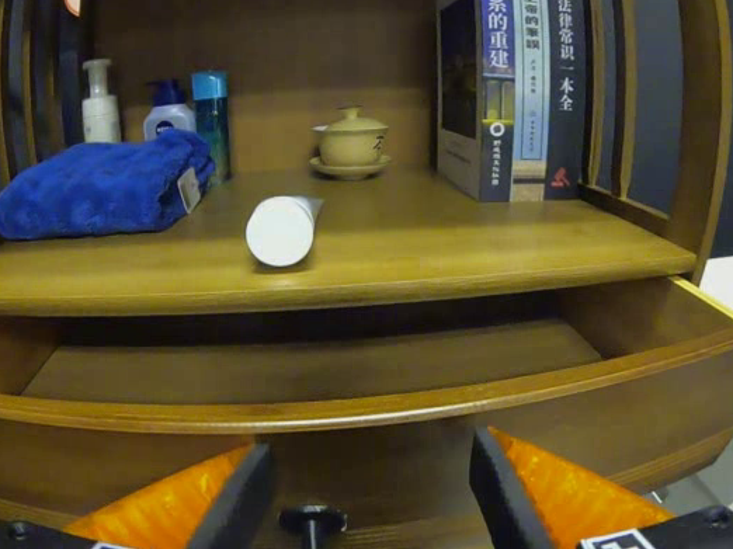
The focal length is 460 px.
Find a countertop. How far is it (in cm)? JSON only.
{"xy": [437, 260], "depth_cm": 27.3}
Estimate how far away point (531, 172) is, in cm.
39.4
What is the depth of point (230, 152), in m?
0.57
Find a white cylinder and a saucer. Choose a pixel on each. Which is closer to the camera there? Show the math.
White cylinder: pixel (282, 229), depth: about 25.1 cm
Saucer: pixel (351, 172), depth: about 49.4 cm
Comparison: 25.1 < 49.4
Closer to the camera: white cylinder
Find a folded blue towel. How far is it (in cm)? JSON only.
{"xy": [103, 187], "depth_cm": 31.5}
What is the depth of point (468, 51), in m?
0.38
